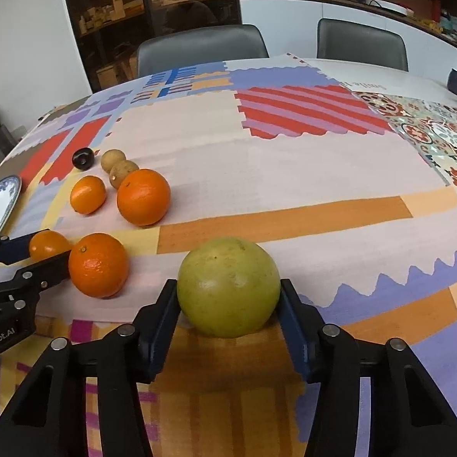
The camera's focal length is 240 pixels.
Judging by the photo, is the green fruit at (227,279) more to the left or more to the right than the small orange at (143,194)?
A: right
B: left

A

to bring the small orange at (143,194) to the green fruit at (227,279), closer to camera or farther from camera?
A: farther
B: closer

B

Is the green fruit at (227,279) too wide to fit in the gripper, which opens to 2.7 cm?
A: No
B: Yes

B

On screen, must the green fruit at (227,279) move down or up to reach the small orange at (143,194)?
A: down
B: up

B

